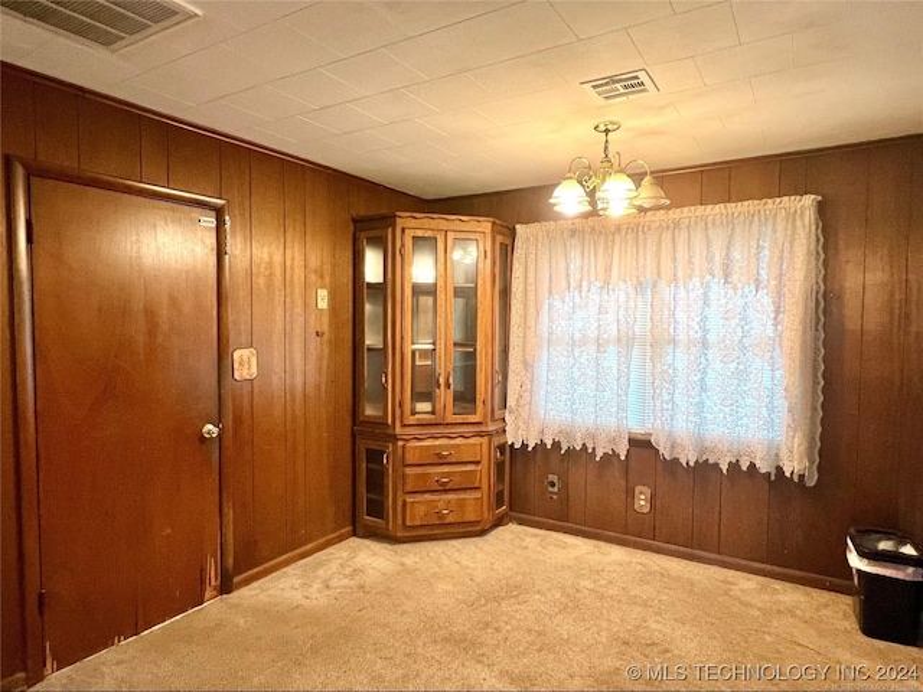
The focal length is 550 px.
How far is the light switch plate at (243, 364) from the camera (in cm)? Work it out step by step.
Edge pixels: (244, 348), (244, 381)
Physical span: about 18.3 cm
Span in the image = 381 - 348 = 33 px
Depth = focal length * physical span / span in the image = 550 * 18.3 / 33 = 305.0 cm
